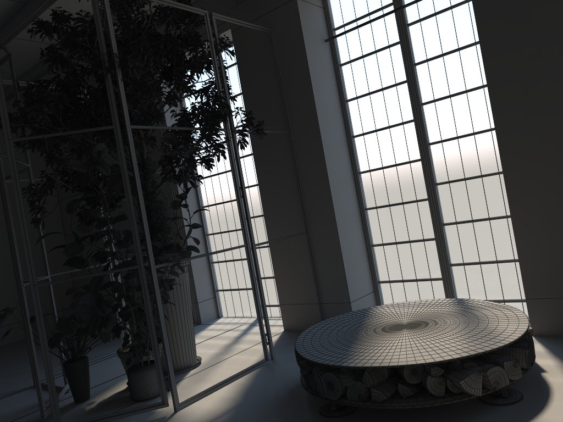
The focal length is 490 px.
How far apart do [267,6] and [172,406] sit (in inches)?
165

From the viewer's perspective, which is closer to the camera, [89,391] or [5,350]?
[89,391]

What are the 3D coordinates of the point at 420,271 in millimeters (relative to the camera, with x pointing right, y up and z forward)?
(1495, -648, 5249)

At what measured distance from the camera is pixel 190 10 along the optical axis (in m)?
4.51

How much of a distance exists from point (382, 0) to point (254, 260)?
3.07 metres

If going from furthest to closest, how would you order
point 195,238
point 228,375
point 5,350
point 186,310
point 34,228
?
point 34,228 > point 5,350 > point 186,310 > point 228,375 > point 195,238

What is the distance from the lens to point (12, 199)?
865 centimetres

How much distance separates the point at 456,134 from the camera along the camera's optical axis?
191 inches

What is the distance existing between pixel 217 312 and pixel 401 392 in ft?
15.2

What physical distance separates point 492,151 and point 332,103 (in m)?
1.77

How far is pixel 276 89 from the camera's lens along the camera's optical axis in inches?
216

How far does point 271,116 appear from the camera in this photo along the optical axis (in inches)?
219

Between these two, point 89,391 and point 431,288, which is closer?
point 89,391

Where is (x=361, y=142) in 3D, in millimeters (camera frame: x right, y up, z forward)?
(907, 782, 5528)

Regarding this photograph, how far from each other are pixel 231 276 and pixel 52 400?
3642mm

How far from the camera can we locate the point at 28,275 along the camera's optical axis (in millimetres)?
3603

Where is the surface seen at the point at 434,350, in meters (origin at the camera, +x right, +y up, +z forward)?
(0.95, -0.87, 3.02)

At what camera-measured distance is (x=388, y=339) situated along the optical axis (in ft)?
11.2

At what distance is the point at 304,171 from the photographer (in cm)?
537

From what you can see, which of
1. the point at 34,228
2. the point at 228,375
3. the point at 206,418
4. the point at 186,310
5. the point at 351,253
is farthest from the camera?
the point at 34,228

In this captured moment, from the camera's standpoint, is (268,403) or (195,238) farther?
(195,238)

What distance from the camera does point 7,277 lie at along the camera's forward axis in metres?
8.41

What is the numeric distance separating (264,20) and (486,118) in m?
2.63
